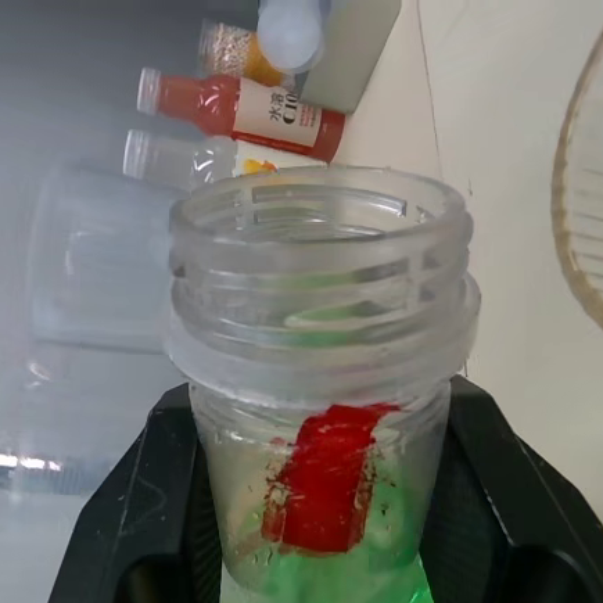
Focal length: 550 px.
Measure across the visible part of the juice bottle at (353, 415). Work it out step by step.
Real size ≈ 3.2 cm
Endpoints: (194, 415), (447, 415)
Size in pixels = 447 - 194 = 253 px
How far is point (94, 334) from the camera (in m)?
0.421
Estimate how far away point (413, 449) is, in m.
0.065
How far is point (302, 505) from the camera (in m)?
0.064
